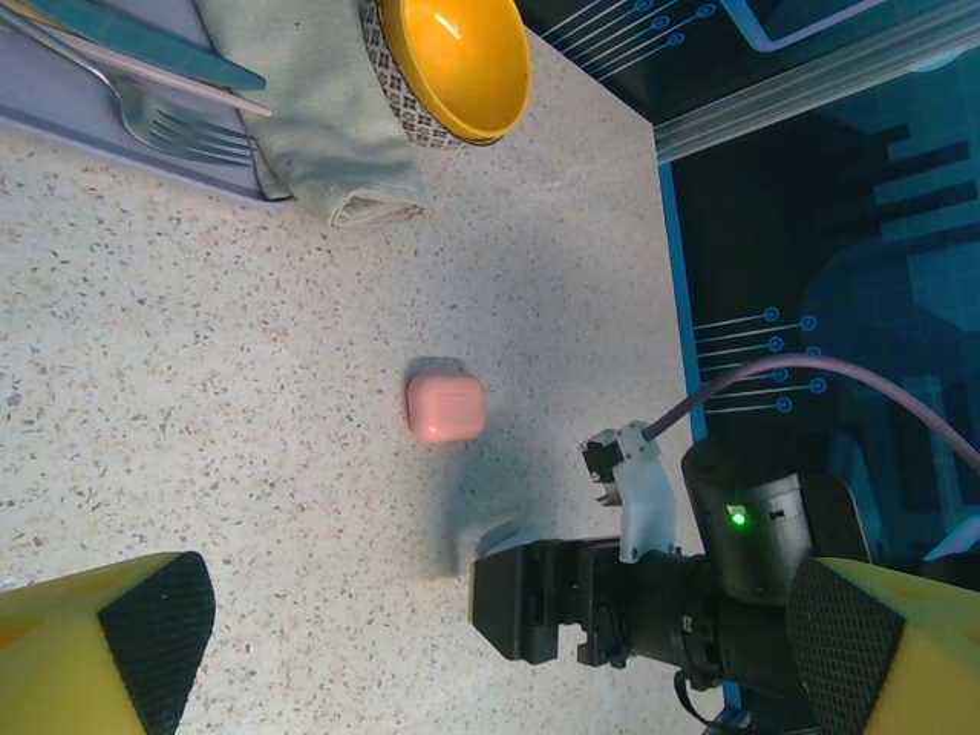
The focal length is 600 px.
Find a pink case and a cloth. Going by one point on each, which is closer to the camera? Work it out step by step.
Pink case: at (446, 405), depth ~ 37.0 cm
Cloth: at (329, 107), depth ~ 32.5 cm
Comparison: 32.5 < 37.0
Closer to the camera: cloth
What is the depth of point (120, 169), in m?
0.265
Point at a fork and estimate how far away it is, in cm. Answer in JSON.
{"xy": [140, 115], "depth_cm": 26.5}
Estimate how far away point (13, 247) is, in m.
0.231
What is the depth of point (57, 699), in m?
0.064
